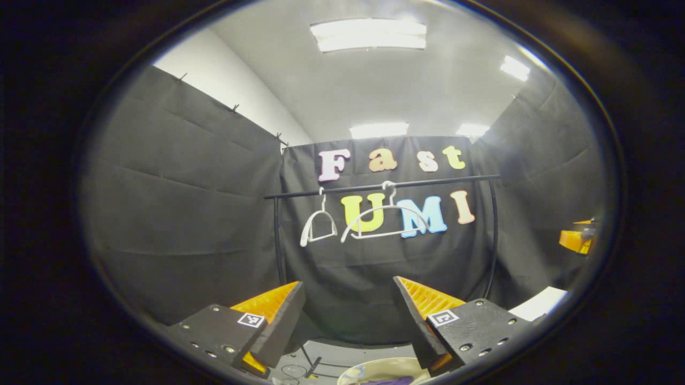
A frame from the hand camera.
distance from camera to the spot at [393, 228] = 114 cm
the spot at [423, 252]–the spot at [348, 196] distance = 72 cm
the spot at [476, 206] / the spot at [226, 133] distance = 198 cm
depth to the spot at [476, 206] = 101 cm
